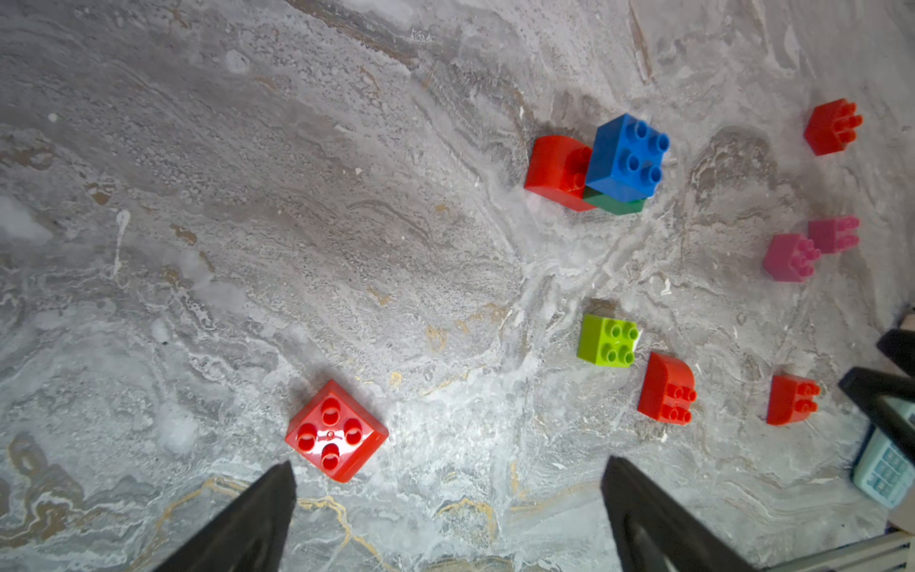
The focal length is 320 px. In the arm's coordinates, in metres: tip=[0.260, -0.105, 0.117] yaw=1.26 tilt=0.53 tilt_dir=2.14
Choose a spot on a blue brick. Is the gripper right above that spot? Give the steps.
Blue brick: pixel (625, 156)
Spot straight below the gripper: (389, 371)
Error right in the picture ≈ 0.109 m
Error up in the picture ≈ 0.109 m
Picture right, in the arm's axes = (cos(yaw), sin(yaw)) = (cos(1.26), sin(1.26)) = (0.306, 0.952)
Picture up, in the arm's axes = (-sin(yaw), cos(yaw)) = (-0.952, 0.306)
Move = error right × picture right + error up × picture up = 0.109 × (0.306, 0.952) + 0.109 × (-0.952, 0.306) = (-0.070, 0.137) m
New position = tip + move = (0.260, -0.105) + (-0.070, 0.137) = (0.190, 0.032) m
Distance to move = √((-0.070)² + 0.137²) = 0.154 m
Lined up (within 0.02 m)? 0.154 ≥ 0.02, so no
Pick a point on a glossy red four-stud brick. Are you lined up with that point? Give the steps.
Glossy red four-stud brick: pixel (337, 431)
Spot straight below the gripper: (389, 371)
Error right in the picture ≈ -0.030 m
Error up in the picture ≈ -0.021 m
Picture right, in the arm's axes = (cos(yaw), sin(yaw)) = (cos(1.26), sin(1.26)) = (0.306, 0.952)
Picture up, in the arm's axes = (-sin(yaw), cos(yaw)) = (-0.952, 0.306)
Move = error right × picture right + error up × picture up = -0.030 × (0.306, 0.952) + (-0.021) × (-0.952, 0.306) = (0.011, -0.035) m
New position = tip + move = (0.260, -0.105) + (0.011, -0.035) = (0.271, -0.140) m
Distance to move = √(0.011² + (-0.035)²) = 0.037 m
Lined up (within 0.02 m)? 0.037 ≥ 0.02, so no
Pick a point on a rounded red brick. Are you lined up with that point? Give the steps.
Rounded red brick: pixel (556, 171)
Spot straight below the gripper: (389, 371)
Error right in the picture ≈ 0.099 m
Error up in the picture ≈ 0.112 m
Picture right, in the arm's axes = (cos(yaw), sin(yaw)) = (cos(1.26), sin(1.26)) = (0.306, 0.952)
Picture up, in the arm's axes = (-sin(yaw), cos(yaw)) = (-0.952, 0.306)
Move = error right × picture right + error up × picture up = 0.099 × (0.306, 0.952) + 0.112 × (-0.952, 0.306) = (-0.076, 0.129) m
New position = tip + move = (0.260, -0.105) + (-0.076, 0.129) = (0.184, 0.024) m
Distance to move = √((-0.076)² + 0.129²) = 0.150 m
Lined up (within 0.02 m)? 0.150 ≥ 0.02, so no
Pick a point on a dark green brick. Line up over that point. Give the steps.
Dark green brick: pixel (613, 202)
Spot straight below the gripper: (389, 371)
Error right in the picture ≈ 0.130 m
Error up in the picture ≈ 0.093 m
Picture right, in the arm's axes = (cos(yaw), sin(yaw)) = (cos(1.26), sin(1.26)) = (0.306, 0.952)
Picture up, in the arm's axes = (-sin(yaw), cos(yaw)) = (-0.952, 0.306)
Move = error right × picture right + error up × picture up = 0.130 × (0.306, 0.952) + 0.093 × (-0.952, 0.306) = (-0.049, 0.152) m
New position = tip + move = (0.260, -0.105) + (-0.049, 0.152) = (0.211, 0.047) m
Distance to move = √((-0.049)² + 0.152²) = 0.160 m
Lined up before the move (within 0.02 m)? 0.160 ≥ 0.02, so no
